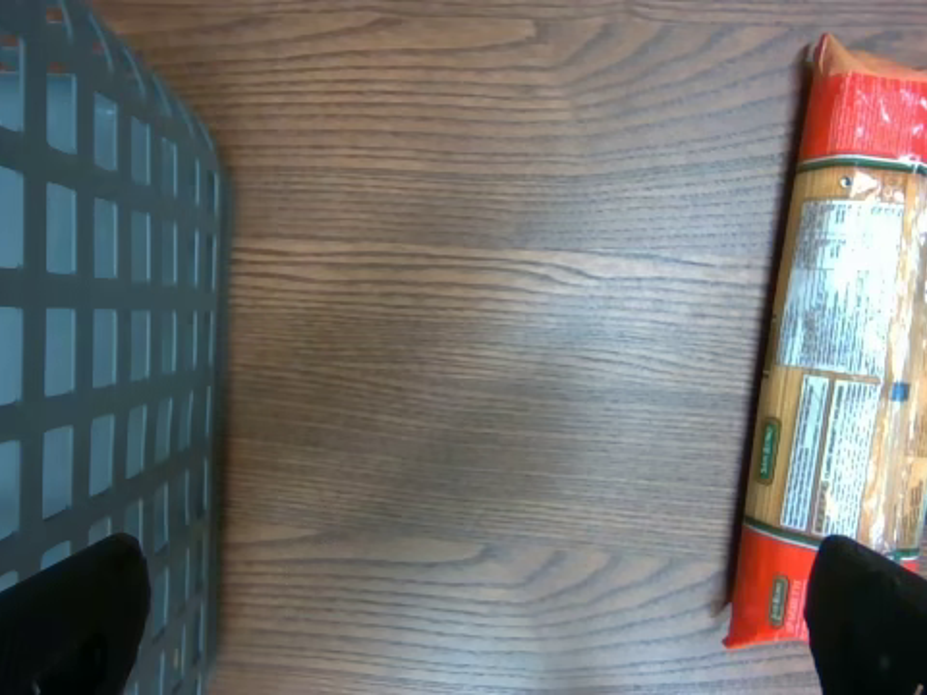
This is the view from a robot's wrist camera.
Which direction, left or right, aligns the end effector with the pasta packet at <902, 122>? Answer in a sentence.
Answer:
The lateral correction needed for the pasta packet at <902, 122> is to the right.
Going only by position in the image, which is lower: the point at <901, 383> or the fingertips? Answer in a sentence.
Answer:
In the image, the fingertips appear lower than the point at <901, 383>.
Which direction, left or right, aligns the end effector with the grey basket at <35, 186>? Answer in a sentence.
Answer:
The lateral correction needed for the grey basket at <35, 186> is to the left.
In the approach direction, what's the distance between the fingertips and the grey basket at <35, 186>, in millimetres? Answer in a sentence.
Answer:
The axial distance from the jaws to the grey basket at <35, 186> is 121 millimetres.
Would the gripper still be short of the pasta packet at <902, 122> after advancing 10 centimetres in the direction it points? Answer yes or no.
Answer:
Yes.
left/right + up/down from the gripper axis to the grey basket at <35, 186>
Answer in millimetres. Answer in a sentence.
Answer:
To center the grey basket at <35, 186> on the tool axis, the gripper moves 131 millimetres left and 34 millimetres up.
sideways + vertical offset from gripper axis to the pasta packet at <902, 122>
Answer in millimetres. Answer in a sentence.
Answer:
Aligning the claw with the pasta packet at <902, 122> in the tool frame takes 203 millimetres right and 40 millimetres up.
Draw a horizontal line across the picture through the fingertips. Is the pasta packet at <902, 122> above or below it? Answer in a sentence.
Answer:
In the picture, the pasta packet at <902, 122> is above the fingertips.
